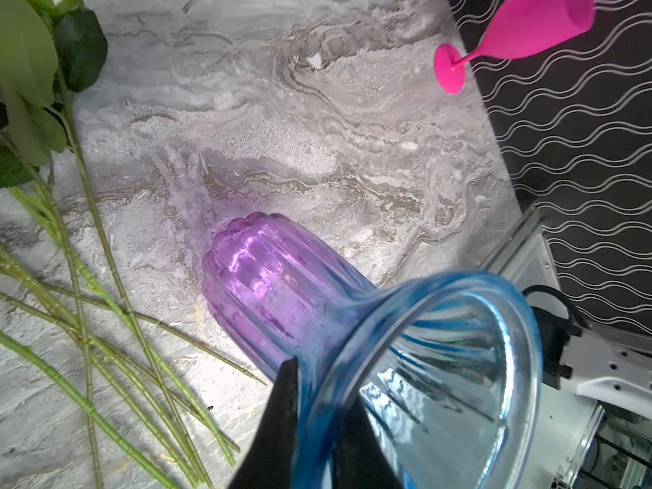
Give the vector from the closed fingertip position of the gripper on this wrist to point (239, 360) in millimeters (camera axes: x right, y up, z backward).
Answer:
(-93, -74, -211)

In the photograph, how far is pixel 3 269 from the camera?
0.207 metres

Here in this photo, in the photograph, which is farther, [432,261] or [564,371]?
[432,261]

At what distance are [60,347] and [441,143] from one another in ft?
1.724

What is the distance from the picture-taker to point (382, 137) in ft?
1.271

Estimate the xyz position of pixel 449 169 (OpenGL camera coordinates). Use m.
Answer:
(0.204, 0.118, -0.454)

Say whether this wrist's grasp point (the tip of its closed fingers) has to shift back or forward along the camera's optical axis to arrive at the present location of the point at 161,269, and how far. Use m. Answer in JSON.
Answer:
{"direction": "forward", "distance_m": 0.171}

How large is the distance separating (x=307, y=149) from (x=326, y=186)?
0.049 metres

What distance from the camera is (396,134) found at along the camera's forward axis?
40.0 centimetres

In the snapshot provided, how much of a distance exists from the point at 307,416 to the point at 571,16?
461 mm

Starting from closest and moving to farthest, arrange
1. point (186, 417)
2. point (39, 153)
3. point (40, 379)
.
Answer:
point (39, 153)
point (40, 379)
point (186, 417)

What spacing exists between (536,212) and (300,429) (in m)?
0.685

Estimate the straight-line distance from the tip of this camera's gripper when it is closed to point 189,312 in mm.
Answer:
231

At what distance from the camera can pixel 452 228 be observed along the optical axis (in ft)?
1.519

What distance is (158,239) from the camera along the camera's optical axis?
0.264 m

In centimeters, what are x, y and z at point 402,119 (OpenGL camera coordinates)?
(11.5, 17.7, -40.4)

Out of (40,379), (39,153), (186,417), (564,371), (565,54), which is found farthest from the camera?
(565,54)

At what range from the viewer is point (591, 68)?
39.8 cm

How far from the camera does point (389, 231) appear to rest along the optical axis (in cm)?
40.1

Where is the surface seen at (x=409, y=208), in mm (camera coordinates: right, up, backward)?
(127, 52, -417)

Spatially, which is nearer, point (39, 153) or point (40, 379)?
point (39, 153)

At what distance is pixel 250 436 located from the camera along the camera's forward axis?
0.318 m

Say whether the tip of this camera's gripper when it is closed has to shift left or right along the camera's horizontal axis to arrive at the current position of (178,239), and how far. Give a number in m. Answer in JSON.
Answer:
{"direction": "left", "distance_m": 0.146}

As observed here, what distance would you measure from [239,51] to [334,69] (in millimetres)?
122

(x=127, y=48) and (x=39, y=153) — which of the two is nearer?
(x=39, y=153)

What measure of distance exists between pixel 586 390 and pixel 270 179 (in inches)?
16.30

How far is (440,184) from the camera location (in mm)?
447
